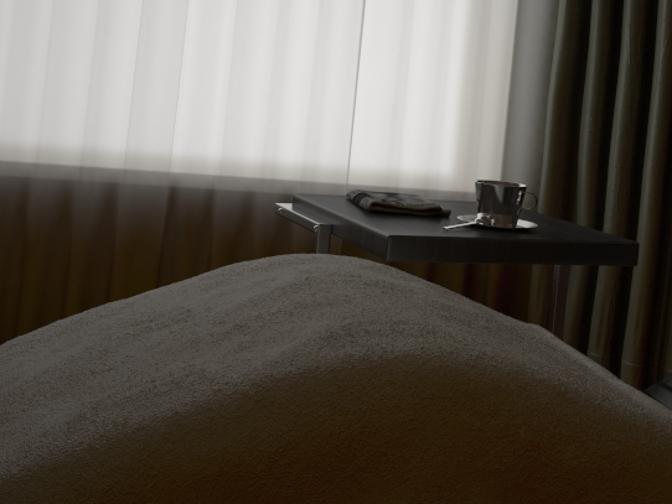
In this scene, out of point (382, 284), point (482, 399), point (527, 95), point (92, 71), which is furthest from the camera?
point (527, 95)

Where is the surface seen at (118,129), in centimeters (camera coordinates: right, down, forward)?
(-55, -31, 280)

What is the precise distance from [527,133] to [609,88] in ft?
0.90

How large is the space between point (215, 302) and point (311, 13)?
1594mm

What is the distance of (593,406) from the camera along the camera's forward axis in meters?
1.14

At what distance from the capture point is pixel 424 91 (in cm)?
293

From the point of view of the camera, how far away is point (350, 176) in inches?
116

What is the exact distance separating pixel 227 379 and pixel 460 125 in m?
1.98

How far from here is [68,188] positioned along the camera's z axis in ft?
9.17

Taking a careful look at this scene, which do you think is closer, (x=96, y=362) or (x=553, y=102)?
(x=96, y=362)

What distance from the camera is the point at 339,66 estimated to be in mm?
2852

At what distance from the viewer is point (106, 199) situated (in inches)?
111

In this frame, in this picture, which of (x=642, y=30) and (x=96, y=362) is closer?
(x=96, y=362)

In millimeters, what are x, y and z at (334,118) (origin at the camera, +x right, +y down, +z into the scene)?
(-6, -349, 2874)

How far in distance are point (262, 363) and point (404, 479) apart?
0.18m

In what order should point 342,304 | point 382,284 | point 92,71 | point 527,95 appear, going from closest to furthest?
point 342,304
point 382,284
point 92,71
point 527,95

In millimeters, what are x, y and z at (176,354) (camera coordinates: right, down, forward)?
(-169, 107, 1228)

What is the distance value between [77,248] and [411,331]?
69.5 inches

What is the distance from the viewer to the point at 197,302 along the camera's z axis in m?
1.42

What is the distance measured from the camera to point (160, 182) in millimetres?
2804

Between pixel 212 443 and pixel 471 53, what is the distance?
6.79 ft

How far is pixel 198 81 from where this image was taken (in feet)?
9.18

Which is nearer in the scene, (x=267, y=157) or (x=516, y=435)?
(x=516, y=435)
